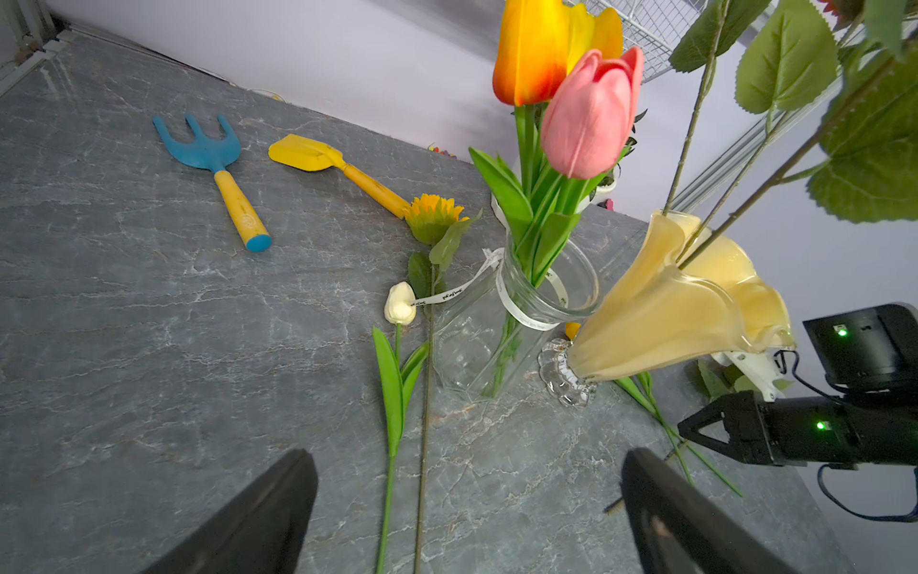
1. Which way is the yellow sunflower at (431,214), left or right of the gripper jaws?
left
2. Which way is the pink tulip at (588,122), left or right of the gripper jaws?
right
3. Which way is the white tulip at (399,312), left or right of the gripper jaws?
left
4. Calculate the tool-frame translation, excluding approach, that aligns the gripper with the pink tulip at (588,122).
47 mm right, 84 mm up
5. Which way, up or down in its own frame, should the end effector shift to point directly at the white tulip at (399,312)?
down
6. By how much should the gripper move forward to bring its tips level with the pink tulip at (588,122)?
72 mm
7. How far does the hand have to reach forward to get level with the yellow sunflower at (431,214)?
353 mm
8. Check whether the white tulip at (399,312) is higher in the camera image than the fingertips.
yes
